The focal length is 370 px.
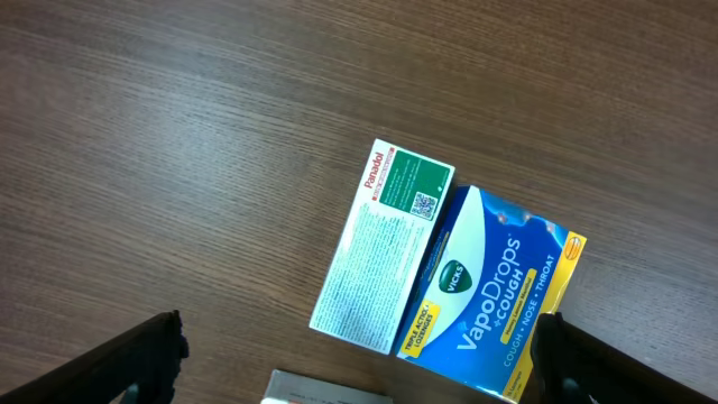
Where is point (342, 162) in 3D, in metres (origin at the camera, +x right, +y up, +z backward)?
(-0.011, 0.027, -0.242)

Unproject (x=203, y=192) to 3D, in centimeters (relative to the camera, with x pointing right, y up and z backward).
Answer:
(-10.1, 0.7, -23.7)

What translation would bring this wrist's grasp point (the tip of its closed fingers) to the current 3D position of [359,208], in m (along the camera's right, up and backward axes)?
(0.001, 0.031, -0.122)

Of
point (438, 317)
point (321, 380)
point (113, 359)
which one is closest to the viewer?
point (113, 359)

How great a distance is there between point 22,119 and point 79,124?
0.113 ft

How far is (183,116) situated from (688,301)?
36.7 centimetres

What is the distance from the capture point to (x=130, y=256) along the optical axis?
0.763 feet

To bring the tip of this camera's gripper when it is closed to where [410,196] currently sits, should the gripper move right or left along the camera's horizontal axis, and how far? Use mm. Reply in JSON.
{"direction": "right", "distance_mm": 31}

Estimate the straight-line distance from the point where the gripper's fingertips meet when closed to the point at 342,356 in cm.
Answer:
15.8

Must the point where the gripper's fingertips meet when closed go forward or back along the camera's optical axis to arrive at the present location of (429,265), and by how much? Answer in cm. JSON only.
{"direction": "forward", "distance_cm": 12.5}

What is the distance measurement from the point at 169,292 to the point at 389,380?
15.4 centimetres

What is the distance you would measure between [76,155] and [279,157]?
0.428ft

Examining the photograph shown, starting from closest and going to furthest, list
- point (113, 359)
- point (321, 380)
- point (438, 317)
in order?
point (113, 359), point (438, 317), point (321, 380)

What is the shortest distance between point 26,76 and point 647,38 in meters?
0.422

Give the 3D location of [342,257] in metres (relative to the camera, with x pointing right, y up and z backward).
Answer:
(-0.010, -0.032, -0.216)

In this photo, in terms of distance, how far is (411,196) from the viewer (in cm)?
21.7

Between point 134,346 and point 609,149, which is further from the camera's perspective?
point 609,149

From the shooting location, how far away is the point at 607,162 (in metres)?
0.252

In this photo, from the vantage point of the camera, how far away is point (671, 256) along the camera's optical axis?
25.2 centimetres

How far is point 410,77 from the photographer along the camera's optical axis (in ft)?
0.808

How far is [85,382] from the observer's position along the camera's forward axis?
6.3cm

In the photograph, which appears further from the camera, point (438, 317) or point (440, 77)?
point (440, 77)

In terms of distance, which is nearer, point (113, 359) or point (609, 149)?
point (113, 359)

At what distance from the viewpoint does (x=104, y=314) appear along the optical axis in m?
0.231

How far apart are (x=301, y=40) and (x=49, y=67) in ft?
0.536

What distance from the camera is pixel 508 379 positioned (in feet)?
0.707

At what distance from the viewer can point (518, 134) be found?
24.9cm
